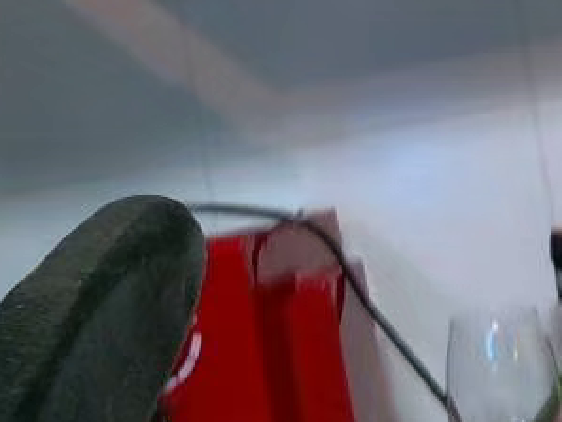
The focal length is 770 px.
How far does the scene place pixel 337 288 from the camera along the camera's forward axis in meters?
0.50

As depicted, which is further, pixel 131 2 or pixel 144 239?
pixel 131 2

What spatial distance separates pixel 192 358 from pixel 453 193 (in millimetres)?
262

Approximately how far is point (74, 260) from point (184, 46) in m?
0.62

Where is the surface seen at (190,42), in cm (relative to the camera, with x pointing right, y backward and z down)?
(-7.8, -68.1, -14.8)

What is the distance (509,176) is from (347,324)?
200mm

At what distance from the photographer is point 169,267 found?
0.298ft

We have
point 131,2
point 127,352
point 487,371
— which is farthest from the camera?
point 131,2

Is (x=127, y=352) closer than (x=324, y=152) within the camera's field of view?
Yes

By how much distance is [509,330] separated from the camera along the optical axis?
50.0 centimetres

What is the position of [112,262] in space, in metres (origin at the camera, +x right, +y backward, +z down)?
(-0.017, -0.080, 0.005)

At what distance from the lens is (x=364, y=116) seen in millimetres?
629

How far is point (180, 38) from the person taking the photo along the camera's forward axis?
2.244ft

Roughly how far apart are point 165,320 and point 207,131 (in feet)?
1.96

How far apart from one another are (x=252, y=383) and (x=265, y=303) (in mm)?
47

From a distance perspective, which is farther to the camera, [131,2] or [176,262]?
[131,2]

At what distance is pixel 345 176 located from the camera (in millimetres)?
635

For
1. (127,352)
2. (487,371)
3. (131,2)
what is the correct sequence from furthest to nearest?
(131,2), (487,371), (127,352)

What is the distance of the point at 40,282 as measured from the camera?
0.250ft

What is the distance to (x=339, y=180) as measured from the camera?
0.64 m

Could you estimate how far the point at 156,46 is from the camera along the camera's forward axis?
0.69m

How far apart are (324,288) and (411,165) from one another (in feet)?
0.59

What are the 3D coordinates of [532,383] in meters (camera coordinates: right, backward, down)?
(0.171, -0.505, 0.117)
